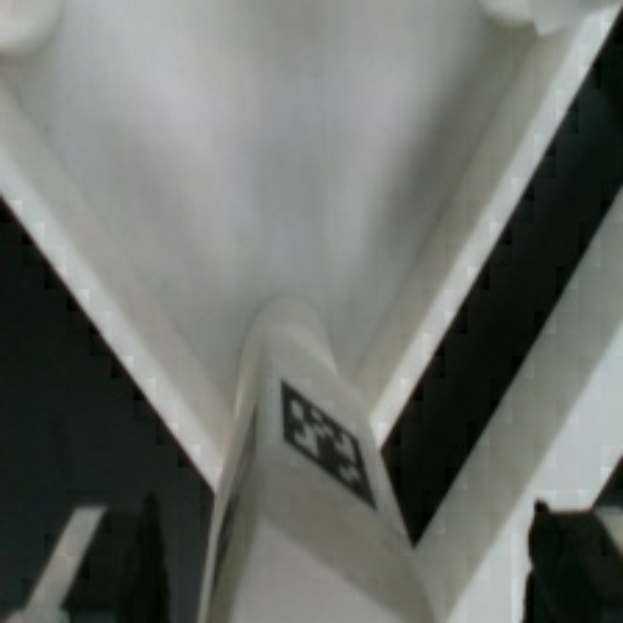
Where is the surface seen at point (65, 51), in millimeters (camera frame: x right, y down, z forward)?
(-80, -46, 140)

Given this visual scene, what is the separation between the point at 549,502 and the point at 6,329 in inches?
7.24

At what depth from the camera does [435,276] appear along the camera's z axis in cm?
14.5

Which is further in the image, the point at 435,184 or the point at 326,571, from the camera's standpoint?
the point at 435,184

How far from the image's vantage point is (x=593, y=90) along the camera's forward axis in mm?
159

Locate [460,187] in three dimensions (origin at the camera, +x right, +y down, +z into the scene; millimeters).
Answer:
(52, -24, 157)

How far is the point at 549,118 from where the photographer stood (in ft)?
0.438

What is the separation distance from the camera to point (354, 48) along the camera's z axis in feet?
0.490

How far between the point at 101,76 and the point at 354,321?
96 mm

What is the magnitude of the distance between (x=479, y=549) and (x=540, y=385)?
0.131 feet

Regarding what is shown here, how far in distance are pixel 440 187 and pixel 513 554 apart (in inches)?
2.90

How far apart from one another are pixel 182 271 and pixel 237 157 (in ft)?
0.097

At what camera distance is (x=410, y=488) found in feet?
0.562

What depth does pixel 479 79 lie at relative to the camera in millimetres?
154

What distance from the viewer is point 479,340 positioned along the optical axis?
16.6 centimetres

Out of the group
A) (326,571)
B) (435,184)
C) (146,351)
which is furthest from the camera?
(435,184)

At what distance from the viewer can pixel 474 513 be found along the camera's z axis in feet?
0.516

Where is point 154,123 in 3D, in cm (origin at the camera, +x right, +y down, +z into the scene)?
(-5.3, -3.4, 14.6)

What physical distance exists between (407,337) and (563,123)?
7.6 cm

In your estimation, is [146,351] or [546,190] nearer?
[146,351]

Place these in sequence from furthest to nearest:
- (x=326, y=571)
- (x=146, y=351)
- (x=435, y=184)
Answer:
(x=435, y=184), (x=146, y=351), (x=326, y=571)

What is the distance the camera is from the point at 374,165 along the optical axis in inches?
6.08
